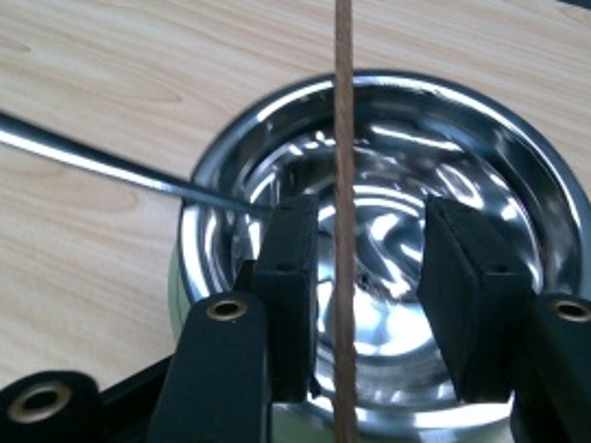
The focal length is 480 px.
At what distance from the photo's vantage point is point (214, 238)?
0.517ft

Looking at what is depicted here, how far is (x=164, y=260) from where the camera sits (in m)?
0.208

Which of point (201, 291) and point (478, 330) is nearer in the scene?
point (478, 330)

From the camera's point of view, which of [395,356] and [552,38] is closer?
[395,356]

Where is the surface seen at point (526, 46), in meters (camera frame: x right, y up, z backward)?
(0.137, 0.103, -0.269)

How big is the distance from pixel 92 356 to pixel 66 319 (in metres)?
0.020

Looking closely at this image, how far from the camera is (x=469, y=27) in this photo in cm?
28.0

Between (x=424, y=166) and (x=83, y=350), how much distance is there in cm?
15.3

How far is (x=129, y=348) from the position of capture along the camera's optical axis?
0.189m

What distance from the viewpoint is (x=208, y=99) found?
0.256m

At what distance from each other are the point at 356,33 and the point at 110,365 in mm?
219

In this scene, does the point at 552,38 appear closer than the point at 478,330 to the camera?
No

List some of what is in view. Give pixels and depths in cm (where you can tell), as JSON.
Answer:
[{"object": "steel bowl", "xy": [537, 193], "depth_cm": 16.6}, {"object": "metal spoon", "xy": [77, 156], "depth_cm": 14.4}, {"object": "thin wooden stick", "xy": [343, 123]}]

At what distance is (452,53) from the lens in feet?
0.881

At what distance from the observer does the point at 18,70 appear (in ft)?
0.891

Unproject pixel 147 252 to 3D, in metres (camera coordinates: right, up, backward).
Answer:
(-0.064, -0.013, -0.210)

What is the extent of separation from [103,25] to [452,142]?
0.728 ft

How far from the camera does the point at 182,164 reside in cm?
23.4
